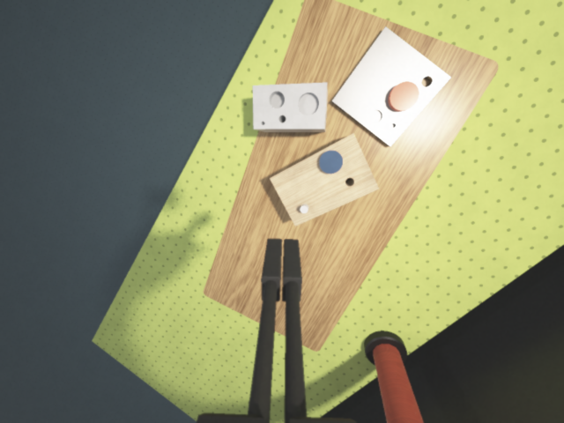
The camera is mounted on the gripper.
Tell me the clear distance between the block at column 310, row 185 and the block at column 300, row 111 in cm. 2.7 cm.
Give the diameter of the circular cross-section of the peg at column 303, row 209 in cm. 1.4 cm.
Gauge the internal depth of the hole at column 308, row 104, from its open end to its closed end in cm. 0.8 cm.
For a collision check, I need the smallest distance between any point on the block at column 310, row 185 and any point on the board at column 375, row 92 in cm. 2.4 cm.
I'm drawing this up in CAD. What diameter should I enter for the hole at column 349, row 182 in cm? 1.5 cm.
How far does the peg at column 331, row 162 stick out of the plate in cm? 0.9 cm.
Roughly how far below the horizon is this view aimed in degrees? 71°.
